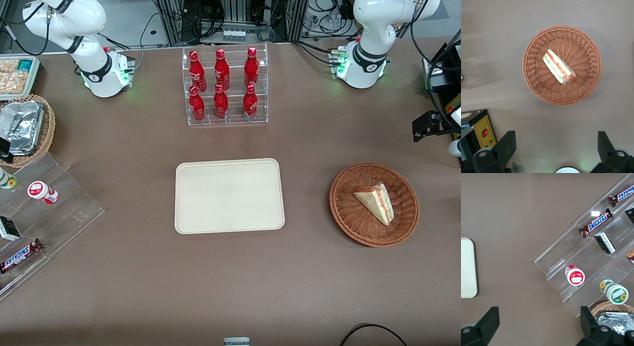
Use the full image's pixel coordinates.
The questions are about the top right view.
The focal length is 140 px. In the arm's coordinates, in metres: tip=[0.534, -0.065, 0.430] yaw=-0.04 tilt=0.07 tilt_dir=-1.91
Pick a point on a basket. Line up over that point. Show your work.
Basket: pixel (535, 77)
Spot straight below the gripper: (565, 83)
Error right in the image ≈ -0.125 m
Error up in the image ≈ 0.004 m
Image right, in the arm's axes = (cos(yaw), sin(yaw)) = (cos(-0.04), sin(-0.04)) = (0.999, -0.040)
Image up, in the arm's axes = (-sin(yaw), cos(yaw)) = (0.040, 0.999)
Move = error right × image right + error up × image up = -0.125 × (0.999, -0.040) + 0.004 × (0.040, 0.999) = (-0.125, 0.009) m
Target = tip + move = (0.534, -0.065) + (-0.125, 0.009) = (0.409, -0.056) m
Length of the move = √((-0.125)² + 0.009²) = 0.125 m
Lined up already (within 0.02 m)? 0.125 ≥ 0.02, so no
